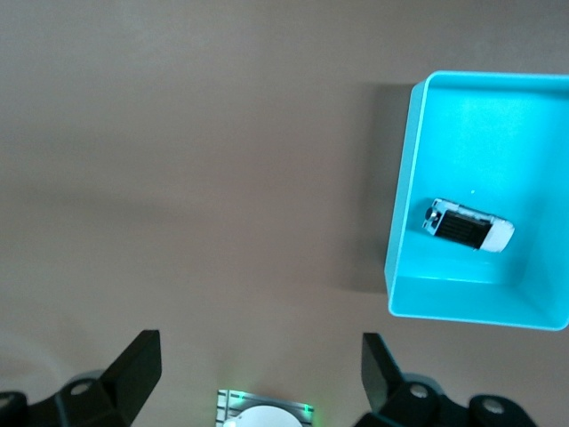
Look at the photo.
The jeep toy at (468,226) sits 45 centimetres from the camera.
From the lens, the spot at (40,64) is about 50 centimetres away.
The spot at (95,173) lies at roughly 55 centimetres from the camera.
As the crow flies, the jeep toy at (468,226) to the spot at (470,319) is 12 centimetres.
